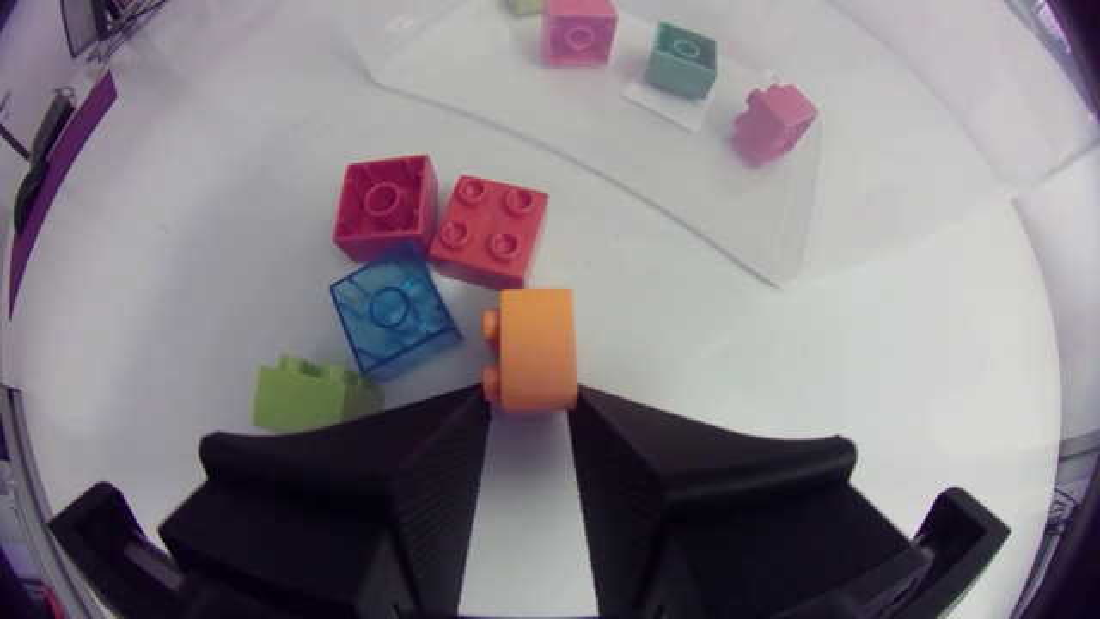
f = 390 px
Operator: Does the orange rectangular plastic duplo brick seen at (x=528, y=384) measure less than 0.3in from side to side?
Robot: No
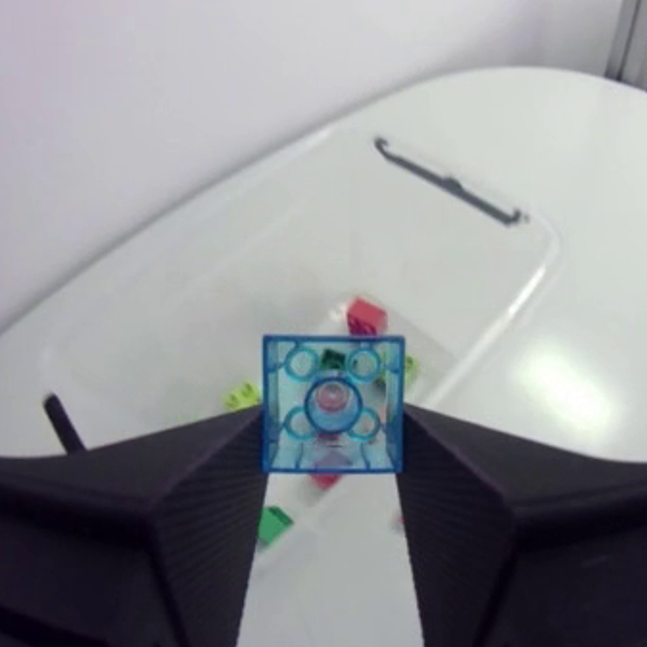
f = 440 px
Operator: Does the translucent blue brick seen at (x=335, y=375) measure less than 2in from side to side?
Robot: Yes
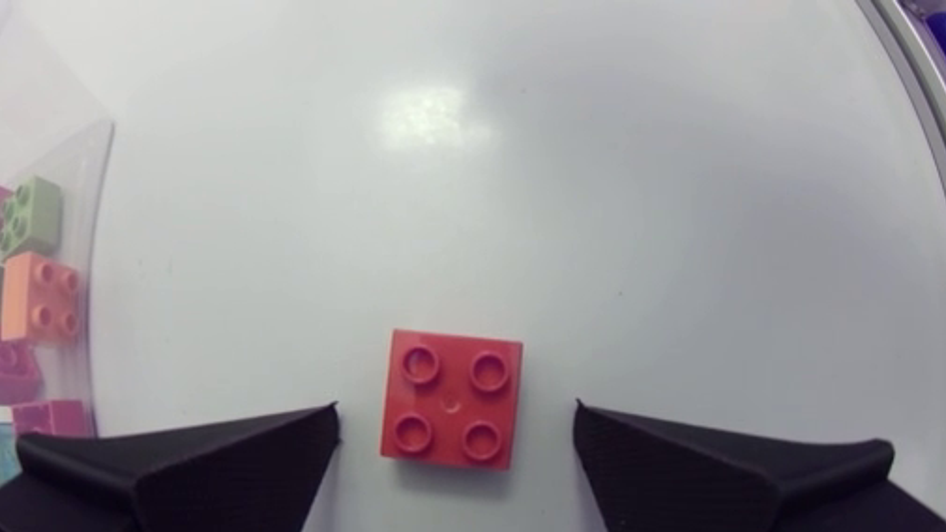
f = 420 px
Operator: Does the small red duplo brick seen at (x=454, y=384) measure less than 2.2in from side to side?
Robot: Yes
